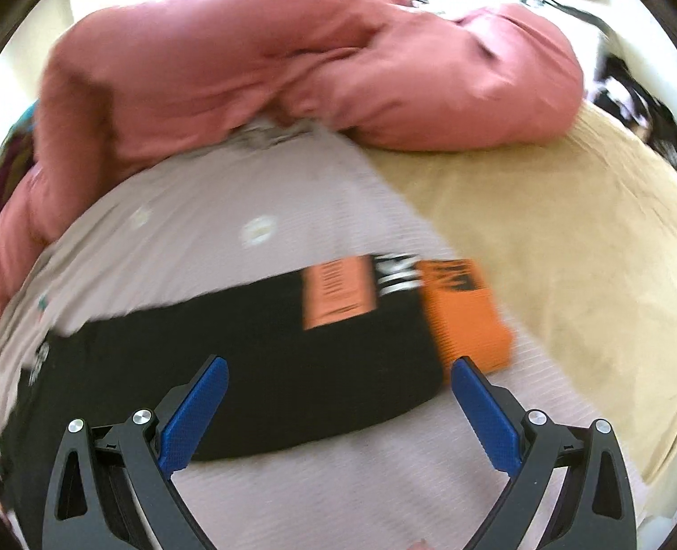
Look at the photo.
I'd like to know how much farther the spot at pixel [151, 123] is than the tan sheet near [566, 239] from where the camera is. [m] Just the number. 0.124
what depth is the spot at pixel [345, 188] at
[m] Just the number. 0.258
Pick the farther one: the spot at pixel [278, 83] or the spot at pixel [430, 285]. spot at pixel [278, 83]
